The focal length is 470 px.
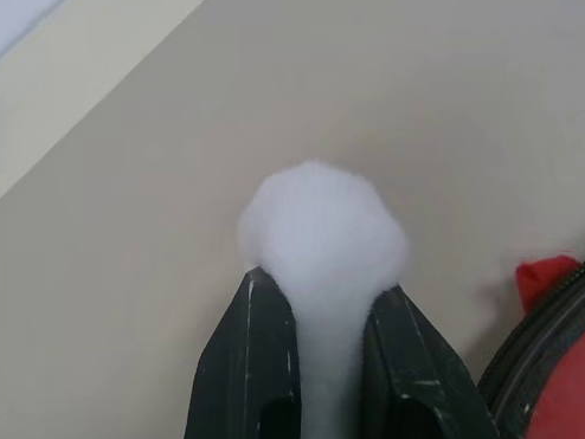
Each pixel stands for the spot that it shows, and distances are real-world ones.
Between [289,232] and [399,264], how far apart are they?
0.069ft

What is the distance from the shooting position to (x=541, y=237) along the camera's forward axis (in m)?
0.141

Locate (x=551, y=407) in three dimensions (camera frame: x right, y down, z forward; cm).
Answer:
(6.0, 4.4, 10.9)

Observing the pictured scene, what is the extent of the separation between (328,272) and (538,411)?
69 mm

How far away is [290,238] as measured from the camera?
0.268ft

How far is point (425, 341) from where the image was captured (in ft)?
0.229

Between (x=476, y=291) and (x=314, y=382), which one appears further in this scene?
(x=476, y=291)

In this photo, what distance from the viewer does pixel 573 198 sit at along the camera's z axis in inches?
5.65

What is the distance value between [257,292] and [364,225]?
2.2 cm

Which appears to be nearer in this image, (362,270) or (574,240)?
(362,270)

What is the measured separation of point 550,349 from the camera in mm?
114

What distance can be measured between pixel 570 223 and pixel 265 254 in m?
0.104

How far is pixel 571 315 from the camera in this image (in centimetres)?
11.6

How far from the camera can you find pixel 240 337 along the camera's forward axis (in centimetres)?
6.7

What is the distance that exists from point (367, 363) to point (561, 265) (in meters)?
0.082

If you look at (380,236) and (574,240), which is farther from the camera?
(574,240)

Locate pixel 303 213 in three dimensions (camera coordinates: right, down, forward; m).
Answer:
(0.002, -0.001, 0.083)

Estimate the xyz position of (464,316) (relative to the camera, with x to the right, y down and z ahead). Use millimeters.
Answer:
(50, 28, 137)

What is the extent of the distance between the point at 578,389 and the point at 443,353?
0.063 meters

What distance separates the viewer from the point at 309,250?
0.080m

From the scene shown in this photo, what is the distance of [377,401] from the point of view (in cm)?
6.7
